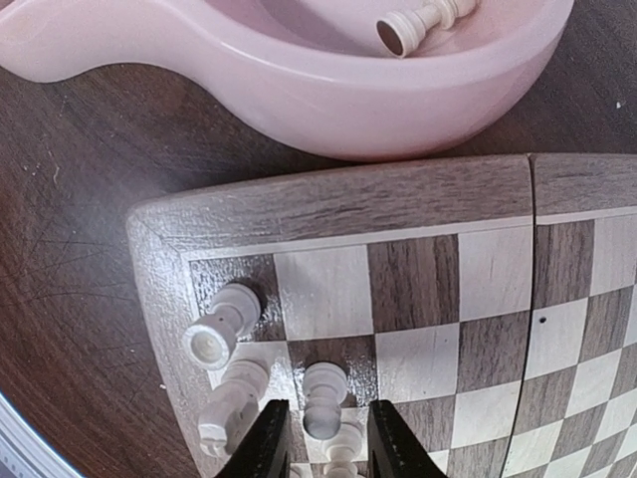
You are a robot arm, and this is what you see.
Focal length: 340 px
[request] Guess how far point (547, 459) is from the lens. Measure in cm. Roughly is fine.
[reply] around 12cm
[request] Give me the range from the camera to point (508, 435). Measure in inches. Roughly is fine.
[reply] around 4in
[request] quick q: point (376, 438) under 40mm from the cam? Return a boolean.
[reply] false
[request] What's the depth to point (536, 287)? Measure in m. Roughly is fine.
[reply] around 0.10m
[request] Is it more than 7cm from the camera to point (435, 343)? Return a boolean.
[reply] true
